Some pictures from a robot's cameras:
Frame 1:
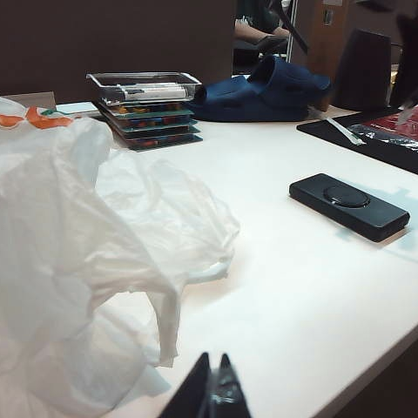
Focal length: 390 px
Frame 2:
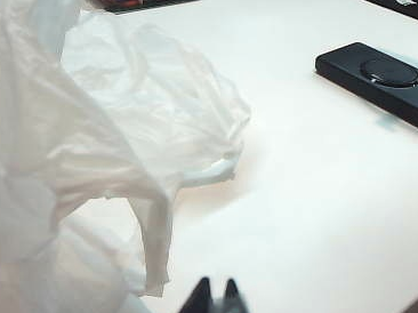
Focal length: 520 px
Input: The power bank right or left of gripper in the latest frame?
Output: right
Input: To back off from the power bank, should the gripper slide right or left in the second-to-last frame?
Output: left
